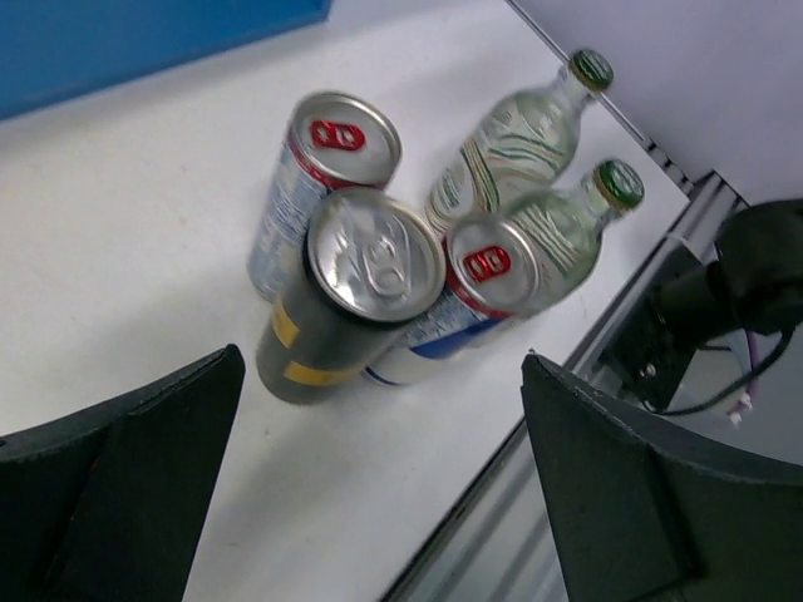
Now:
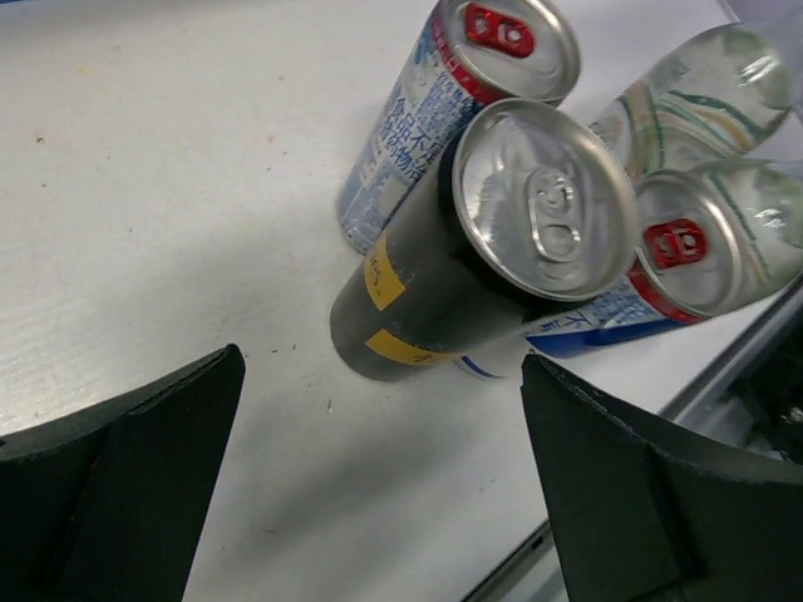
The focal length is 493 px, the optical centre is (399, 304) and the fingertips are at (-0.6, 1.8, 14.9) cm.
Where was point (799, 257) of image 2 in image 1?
[591, 253]
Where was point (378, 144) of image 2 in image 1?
[269, 220]
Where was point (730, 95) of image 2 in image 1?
[536, 139]
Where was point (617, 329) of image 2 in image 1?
[468, 329]
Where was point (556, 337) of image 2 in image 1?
[433, 344]
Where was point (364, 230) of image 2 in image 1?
[272, 285]
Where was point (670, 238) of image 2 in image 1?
[482, 260]
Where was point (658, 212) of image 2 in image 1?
[472, 243]
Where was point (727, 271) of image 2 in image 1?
[530, 274]
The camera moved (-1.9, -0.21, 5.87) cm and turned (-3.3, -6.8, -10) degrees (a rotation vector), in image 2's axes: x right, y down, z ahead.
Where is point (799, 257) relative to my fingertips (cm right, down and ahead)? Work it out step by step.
Same point in image 1: (591, 253)
Lens distortion: small
With the camera's turn undone = (591, 253) rotated by (3.3, 6.8, 10) degrees = (672, 262)
Parallax in x = 672 - 799 = -127 px
Pixels from centre = 672 - 399 = 273 px
Depth = (focal length · move right - pixels from centre · move ahead) / parallax = (493 · (-1.9) - 273 · 5.87) / (-127) = (-936.7 - 1602.51) / (-127) = -2539.21 / (-127) = 20.0 cm
Right of the camera ≈ 16.5 cm
Down from the camera ≈ -1.9 cm
Offset = (right, down, depth) - fingertips = (16.5, -1.9, 20.0) - (-0.6, 1.8, 14.9) = (17.1, -3.7, 5.1) cm
Is that point where the fingertips would close? no
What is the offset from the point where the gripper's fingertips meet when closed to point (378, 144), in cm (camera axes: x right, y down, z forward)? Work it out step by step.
Same point in image 1: (269, 220)
Lens distortion: small
With the camera's turn undone = (269, 220) rotated by (3.3, 6.8, 10) degrees = (347, 177)
Parallax in y = 177 - 144 = 33 px
Pixels from centre = 177 - 304 = -127 px
Depth = (focal length · move down - pixels from centre · move ahead) / parallax = (493 · (-0.21) - (-127) · 5.87) / 33 = (-103.53 - (-745.49)) / 33 = 641.96 / 33 = 19.5 cm
Right of the camera = (x - centre x) · depth / focal length = (378 - 399) · 19.5 / 493 = -0.8 cm
Down from the camera = (y - centre y) · depth / focal length = (144 - 304) · 19.5 / 493 = -6.3 cm
Offset = (right, down, depth) - fingertips = (-0.8, -6.3, 19.5) - (-0.6, 1.8, 14.9) = (-0.2, -8.1, 4.6) cm
Is that point where the fingertips would close? no
